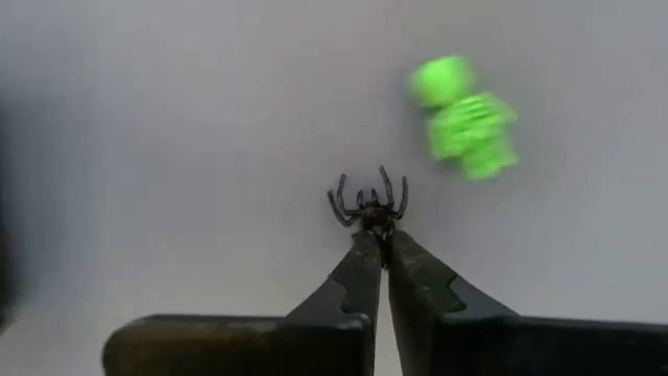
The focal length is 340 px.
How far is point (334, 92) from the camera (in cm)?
9.7
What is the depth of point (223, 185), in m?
0.11
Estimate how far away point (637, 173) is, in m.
0.10
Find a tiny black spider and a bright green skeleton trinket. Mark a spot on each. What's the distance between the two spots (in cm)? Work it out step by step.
Tiny black spider: pixel (377, 215), depth ≈ 10.6 cm
Bright green skeleton trinket: pixel (472, 119), depth ≈ 8.6 cm
Difference in the image plane ≈ 3.4 cm
Depth difference = 10.6 − 8.6 = 2.0 cm
Straight-line distance = √(difference in the image plane² + depth difference²) = √(3.4² + 2.0²) = 3.9 cm
